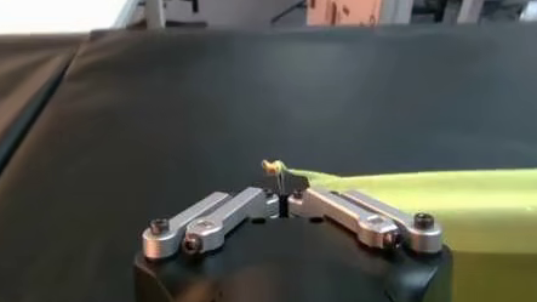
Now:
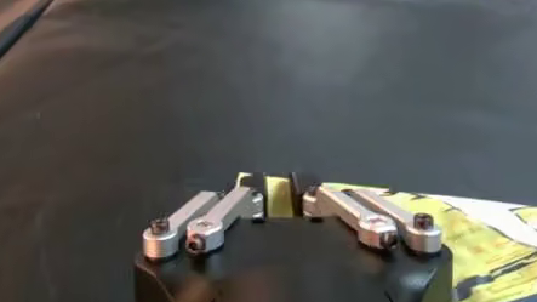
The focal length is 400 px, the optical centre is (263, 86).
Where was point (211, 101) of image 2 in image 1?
[221, 144]
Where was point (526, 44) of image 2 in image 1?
[491, 66]
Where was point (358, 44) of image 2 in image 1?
[343, 80]
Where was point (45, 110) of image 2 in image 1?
[80, 166]
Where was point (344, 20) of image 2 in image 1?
[330, 58]
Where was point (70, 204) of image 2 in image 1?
[115, 244]
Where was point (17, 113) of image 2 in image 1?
[57, 170]
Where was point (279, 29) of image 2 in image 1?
[273, 73]
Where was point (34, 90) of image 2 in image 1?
[68, 148]
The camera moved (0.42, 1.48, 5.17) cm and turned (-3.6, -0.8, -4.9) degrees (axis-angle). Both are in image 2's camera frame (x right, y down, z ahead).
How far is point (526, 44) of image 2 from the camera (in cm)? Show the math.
Match in image 1: (491, 66)
Lens distortion: small
With the camera's turn undone = (491, 66) rotated by (3.6, 0.8, 4.9) degrees = (501, 61)
Disparity in x = 501 - 526 = -25 px
Pixels from centre = 501 - 263 = 238 px
Depth = (focal length · move right - pixels from centre · move ahead) / disparity = (400 · 0.42 - 238 · 5.17) / (-25) = (168 - 1230.46) / (-25) = -1062.46 / (-25) = 42.5 cm
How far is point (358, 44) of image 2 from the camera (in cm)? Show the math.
Match in image 1: (343, 80)
Lens distortion: small
With the camera's turn undone = (343, 80) rotated by (3.6, 0.8, 4.9) degrees = (350, 62)
Disparity in y = 62 - 44 = 18 px
Pixels from centre = 62 - 86 = -24 px
Depth = (focal length · move down - pixels from centre · move ahead) / disparity = (400 · 1.48 - (-24) · 5.17) / 18 = (592 - (-124.08)) / 18 = 716.08 / 18 = 39.8 cm
